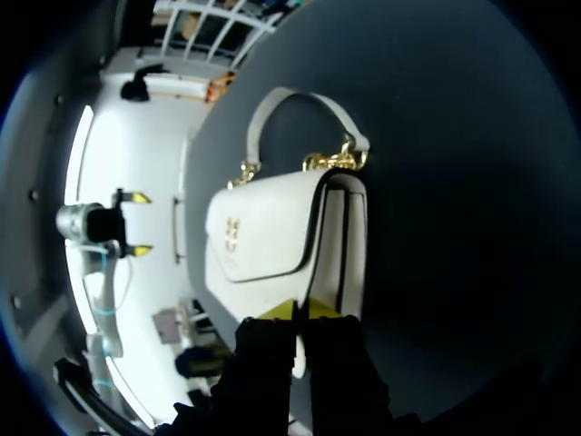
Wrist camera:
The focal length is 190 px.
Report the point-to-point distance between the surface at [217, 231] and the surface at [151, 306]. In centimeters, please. About 283.3 centimetres
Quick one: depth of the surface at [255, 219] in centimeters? About 13.3 centimetres
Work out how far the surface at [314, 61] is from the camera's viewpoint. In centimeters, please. About 15.6 centimetres
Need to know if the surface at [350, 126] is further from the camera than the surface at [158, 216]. No
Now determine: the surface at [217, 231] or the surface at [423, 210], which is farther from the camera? The surface at [217, 231]
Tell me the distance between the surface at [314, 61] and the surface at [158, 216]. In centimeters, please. About 257.3 centimetres
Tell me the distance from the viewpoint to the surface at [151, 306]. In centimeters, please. About 191.7 centimetres
